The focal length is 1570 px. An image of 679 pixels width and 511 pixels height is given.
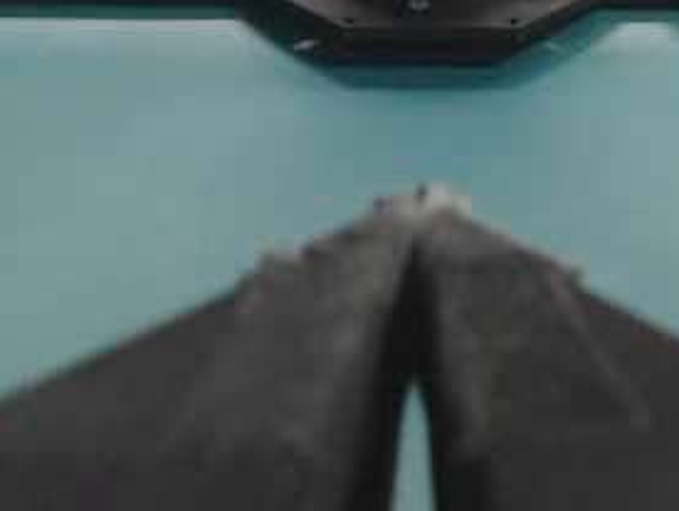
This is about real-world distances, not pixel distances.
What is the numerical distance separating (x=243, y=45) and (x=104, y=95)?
0.077 m

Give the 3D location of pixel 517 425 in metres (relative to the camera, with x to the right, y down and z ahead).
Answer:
(0.008, 0.008, 0.072)

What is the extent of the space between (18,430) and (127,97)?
2.208ft

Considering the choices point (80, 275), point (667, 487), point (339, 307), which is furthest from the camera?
point (80, 275)

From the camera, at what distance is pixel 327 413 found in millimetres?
76

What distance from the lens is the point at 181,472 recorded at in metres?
0.069

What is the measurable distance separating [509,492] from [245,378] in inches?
0.69

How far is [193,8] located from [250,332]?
0.733 meters

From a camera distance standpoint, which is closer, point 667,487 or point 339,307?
point 667,487

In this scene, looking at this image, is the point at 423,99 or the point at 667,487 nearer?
the point at 667,487

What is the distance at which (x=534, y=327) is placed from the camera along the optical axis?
8.5 cm

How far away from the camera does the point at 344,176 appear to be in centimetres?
67.9

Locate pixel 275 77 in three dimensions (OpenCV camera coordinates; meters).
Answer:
(-0.031, -0.085, 0.748)

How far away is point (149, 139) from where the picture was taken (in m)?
0.707

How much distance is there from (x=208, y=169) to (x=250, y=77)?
7.8cm

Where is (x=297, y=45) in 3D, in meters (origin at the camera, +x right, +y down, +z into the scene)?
(-0.021, -0.103, 0.771)

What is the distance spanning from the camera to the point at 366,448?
0.306 ft

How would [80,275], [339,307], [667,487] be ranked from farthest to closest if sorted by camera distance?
[80,275], [339,307], [667,487]

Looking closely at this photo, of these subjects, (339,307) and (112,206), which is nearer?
(339,307)

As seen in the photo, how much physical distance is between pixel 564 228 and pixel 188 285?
156mm

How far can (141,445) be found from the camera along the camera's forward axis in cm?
7.1

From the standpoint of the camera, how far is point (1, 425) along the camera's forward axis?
2.89 inches

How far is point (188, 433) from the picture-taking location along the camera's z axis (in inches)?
2.85
